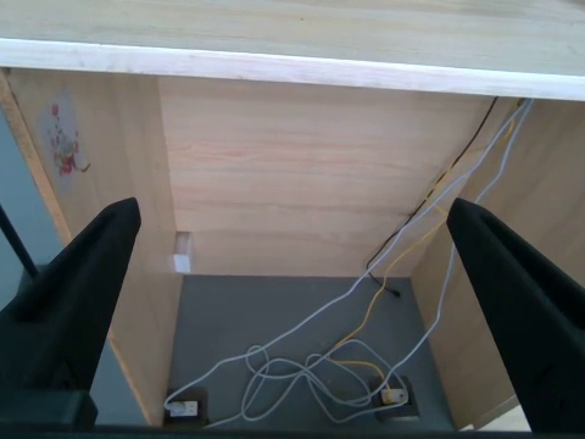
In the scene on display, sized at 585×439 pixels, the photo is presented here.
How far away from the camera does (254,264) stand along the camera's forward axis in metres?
1.242

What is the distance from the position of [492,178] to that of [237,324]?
0.763m

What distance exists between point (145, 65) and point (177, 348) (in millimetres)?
979

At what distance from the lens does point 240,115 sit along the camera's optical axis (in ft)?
2.833

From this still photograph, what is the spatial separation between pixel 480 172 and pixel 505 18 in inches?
27.43

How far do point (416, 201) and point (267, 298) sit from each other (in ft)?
1.679

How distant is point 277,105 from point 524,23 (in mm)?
552

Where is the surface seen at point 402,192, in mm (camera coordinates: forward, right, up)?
(1080, 284, 70)

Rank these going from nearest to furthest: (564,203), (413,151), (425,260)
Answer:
(564,203) < (413,151) < (425,260)

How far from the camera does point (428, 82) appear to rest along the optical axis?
0.940ft

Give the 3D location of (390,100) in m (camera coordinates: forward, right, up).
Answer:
(0.879, 0.205, 0.250)

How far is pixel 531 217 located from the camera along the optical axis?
2.807 ft

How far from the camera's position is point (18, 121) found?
0.308 meters

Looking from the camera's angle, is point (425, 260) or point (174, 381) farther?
point (425, 260)

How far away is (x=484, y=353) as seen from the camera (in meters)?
0.986

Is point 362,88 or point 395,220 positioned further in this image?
point 395,220

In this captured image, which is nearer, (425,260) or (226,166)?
(226,166)

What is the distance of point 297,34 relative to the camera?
29.4 cm

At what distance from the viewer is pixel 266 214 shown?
1091mm

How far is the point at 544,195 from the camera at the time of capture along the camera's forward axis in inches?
32.64

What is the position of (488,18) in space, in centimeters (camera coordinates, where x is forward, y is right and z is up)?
(36.0, 16.5, 17.0)

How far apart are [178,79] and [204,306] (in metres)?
0.663

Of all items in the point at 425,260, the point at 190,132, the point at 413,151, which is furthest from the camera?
the point at 425,260
